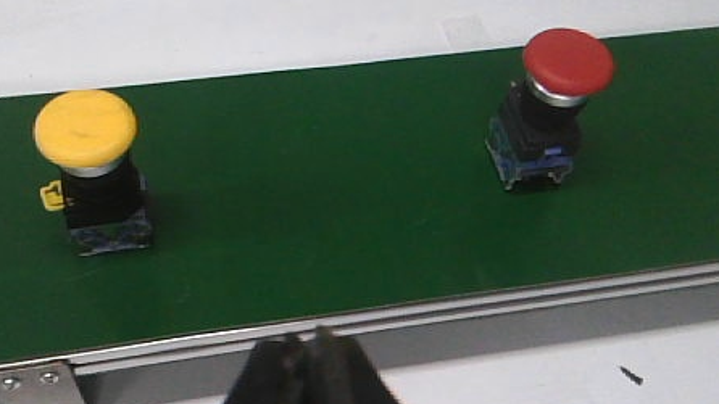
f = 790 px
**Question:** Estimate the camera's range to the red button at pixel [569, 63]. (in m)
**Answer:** 0.340 m

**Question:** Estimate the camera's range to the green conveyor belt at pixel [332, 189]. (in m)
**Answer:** 0.386 m

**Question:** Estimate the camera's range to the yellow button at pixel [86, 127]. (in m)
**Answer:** 0.306 m

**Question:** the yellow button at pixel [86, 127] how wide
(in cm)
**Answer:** 3.8 cm

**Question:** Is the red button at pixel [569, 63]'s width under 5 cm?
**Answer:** yes

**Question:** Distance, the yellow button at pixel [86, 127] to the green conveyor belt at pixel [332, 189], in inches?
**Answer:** 5.0 in

